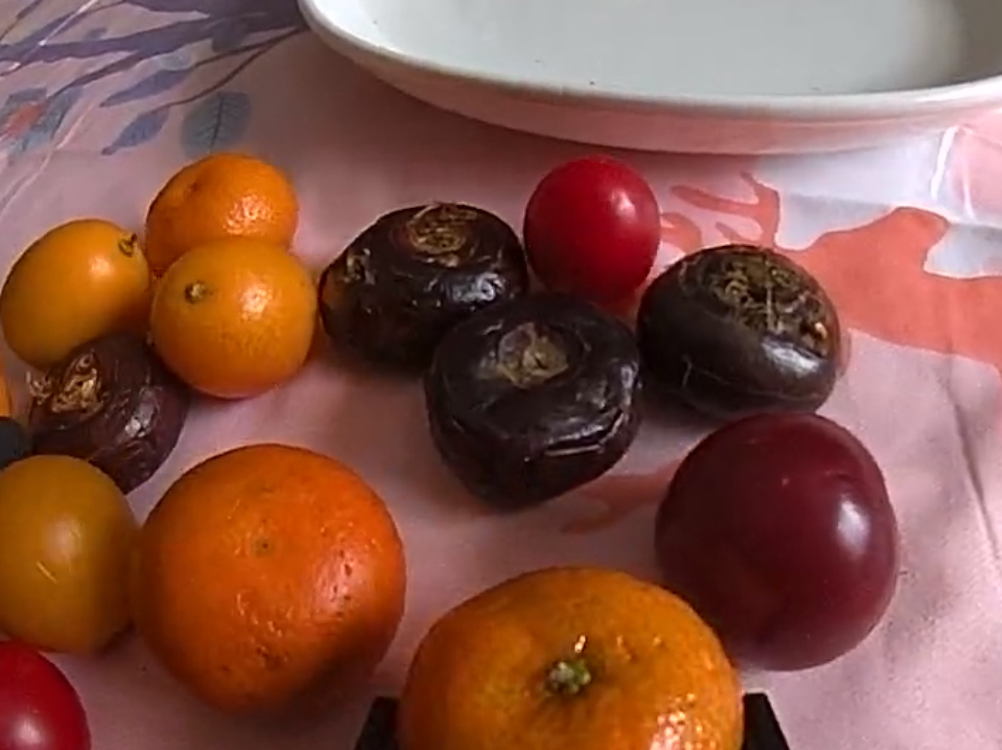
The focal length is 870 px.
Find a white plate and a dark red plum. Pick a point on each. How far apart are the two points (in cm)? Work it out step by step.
White plate: at (874, 74), depth ≈ 22.3 cm
Dark red plum: at (777, 540), depth ≈ 12.0 cm
Difference in the image plane ≈ 14.3 cm
Depth difference = 22.3 - 12.0 = 10.3 cm
Straight-line distance = √(difference in the image plane² + depth difference²) = √(14.3² + 10.3²) = 17.6 cm
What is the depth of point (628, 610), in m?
0.107
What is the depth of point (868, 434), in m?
0.165
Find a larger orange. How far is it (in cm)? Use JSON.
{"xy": [269, 575], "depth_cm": 12.3}
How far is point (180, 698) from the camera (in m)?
0.145
